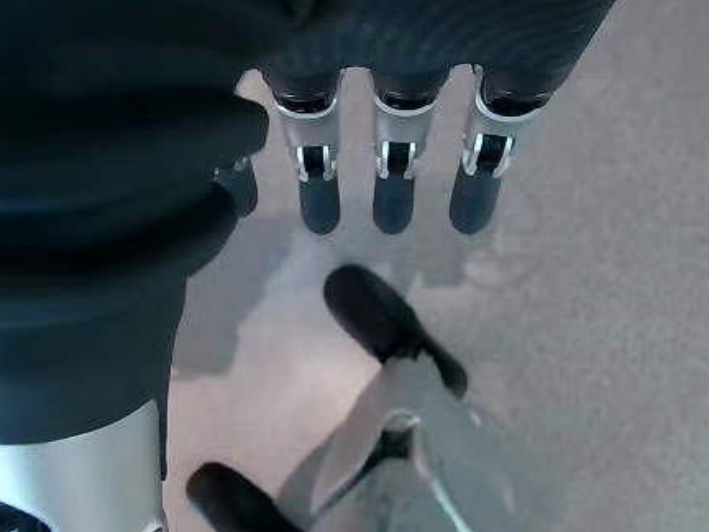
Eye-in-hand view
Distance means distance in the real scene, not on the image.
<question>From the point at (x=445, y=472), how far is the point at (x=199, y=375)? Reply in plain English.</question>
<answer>Straight-line distance, the point at (x=445, y=472) to the point at (x=199, y=375): 46.2 cm.</answer>
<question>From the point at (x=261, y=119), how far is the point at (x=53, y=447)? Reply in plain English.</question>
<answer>Straight-line distance, the point at (x=261, y=119) to the point at (x=53, y=447): 6.1 cm.</answer>
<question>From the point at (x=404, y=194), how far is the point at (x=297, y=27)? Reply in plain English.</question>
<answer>Straight-line distance, the point at (x=404, y=194) to the point at (x=297, y=27): 14.1 cm.</answer>
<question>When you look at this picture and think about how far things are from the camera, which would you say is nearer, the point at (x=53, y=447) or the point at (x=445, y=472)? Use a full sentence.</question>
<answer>When the point at (x=53, y=447) and the point at (x=445, y=472) are compared by distance to the camera, the closer is the point at (x=53, y=447).</answer>
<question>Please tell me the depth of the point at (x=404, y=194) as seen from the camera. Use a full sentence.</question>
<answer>The distance from the camera to the point at (x=404, y=194) is 21.7 cm.</answer>
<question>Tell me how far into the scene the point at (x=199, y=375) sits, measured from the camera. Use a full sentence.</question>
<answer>The point at (x=199, y=375) lies at roughly 62.4 cm from the camera.</answer>
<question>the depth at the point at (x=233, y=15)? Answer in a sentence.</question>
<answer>The distance between the camera and the point at (x=233, y=15) comes out to 6.6 cm.</answer>
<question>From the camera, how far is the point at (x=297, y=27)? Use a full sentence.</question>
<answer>The distance between the lens and the point at (x=297, y=27) is 7.9 cm.</answer>
